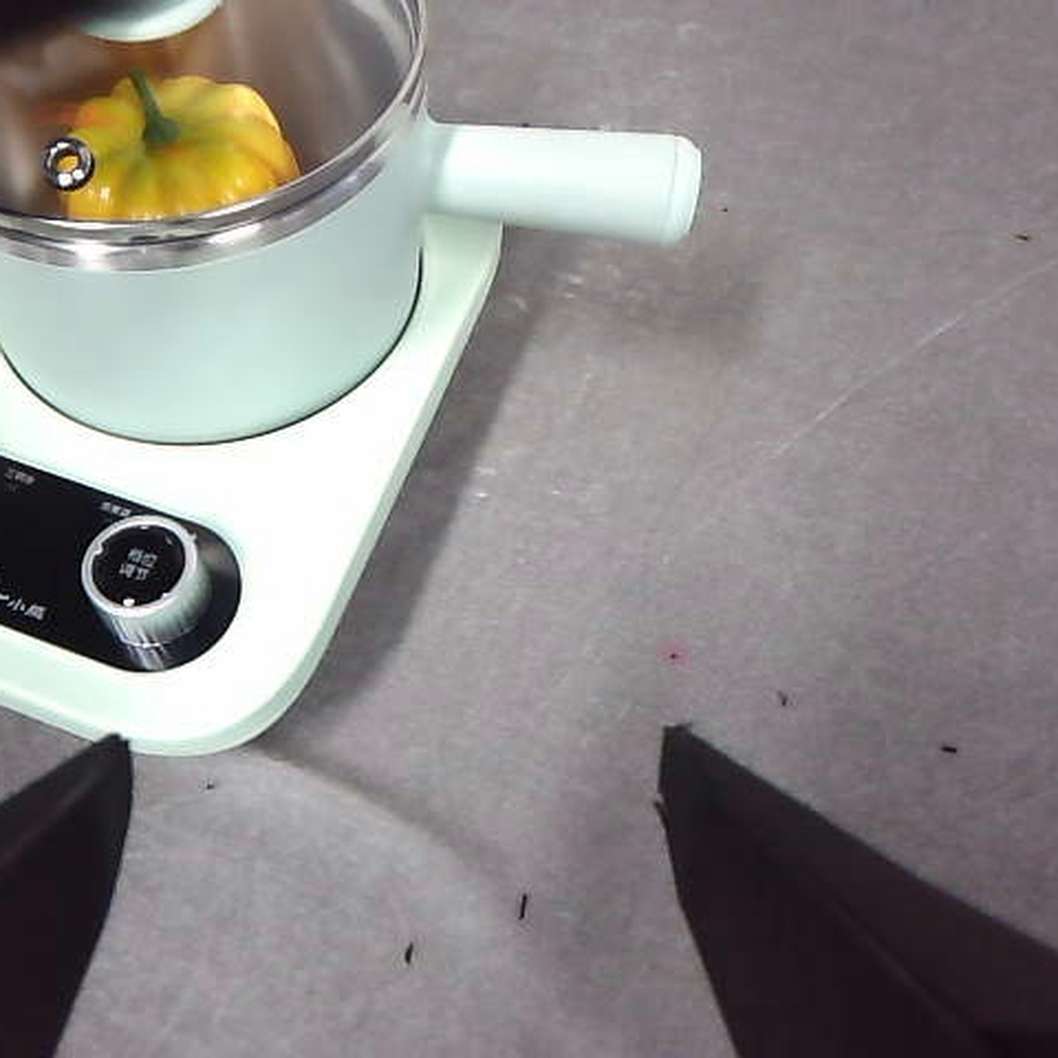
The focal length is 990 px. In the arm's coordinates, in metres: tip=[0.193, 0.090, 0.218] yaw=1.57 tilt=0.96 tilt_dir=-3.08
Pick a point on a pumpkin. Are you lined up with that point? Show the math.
Pumpkin: pixel (175, 148)
Going straight down, the gripper lands at: (447, 1007)
Offset right in the image ≈ -0.077 m
Offset up in the image ≈ 0.231 m
Image right, in the arm's axes = (cos(yaw), sin(yaw)) = (cos(1.57), sin(1.57)) = (0.001, 1.000)
Image up, in the arm's axes = (-sin(yaw), cos(yaw)) = (-1.000, 0.001)
Move = offset right · image right + offset up · image up = -0.077 · (0.001, 1.000) + 0.231 · (-1.000, 0.001) = (-0.231, -0.077) m
New position = tip + move = (0.193, 0.090) + (-0.231, -0.077) = (-0.038, 0.013) m
Length of the move = √((-0.231)² + (-0.077)²) = 0.243 m
Lined up (within 0.02 m)? 0.243 ≥ 0.02, so no
